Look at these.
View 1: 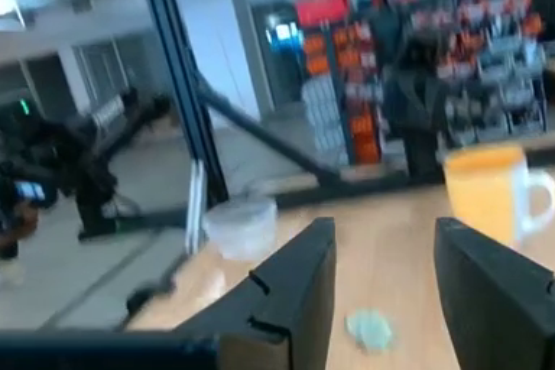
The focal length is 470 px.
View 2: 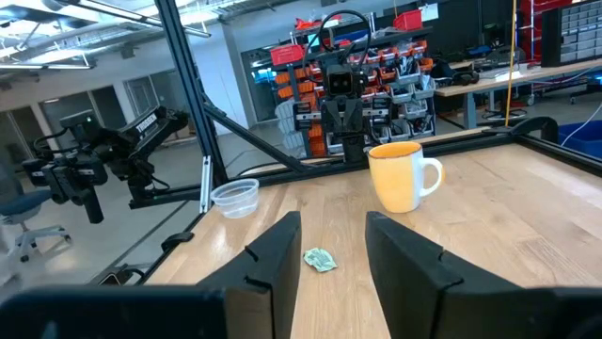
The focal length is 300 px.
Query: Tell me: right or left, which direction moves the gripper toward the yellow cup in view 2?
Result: right
